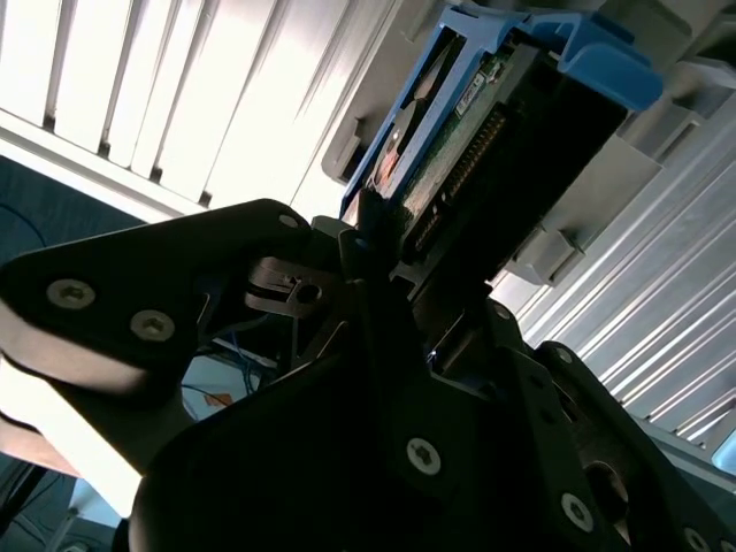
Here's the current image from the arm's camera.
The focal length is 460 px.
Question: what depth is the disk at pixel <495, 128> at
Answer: 4.2 in

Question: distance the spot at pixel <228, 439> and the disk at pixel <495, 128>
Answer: 3.4 in

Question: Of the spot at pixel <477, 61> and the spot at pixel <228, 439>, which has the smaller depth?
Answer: The spot at pixel <228, 439>

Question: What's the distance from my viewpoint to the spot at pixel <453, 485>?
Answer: 2.6 in

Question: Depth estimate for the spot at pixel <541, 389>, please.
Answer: 3.7 in

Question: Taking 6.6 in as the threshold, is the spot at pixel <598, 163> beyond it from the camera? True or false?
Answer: True

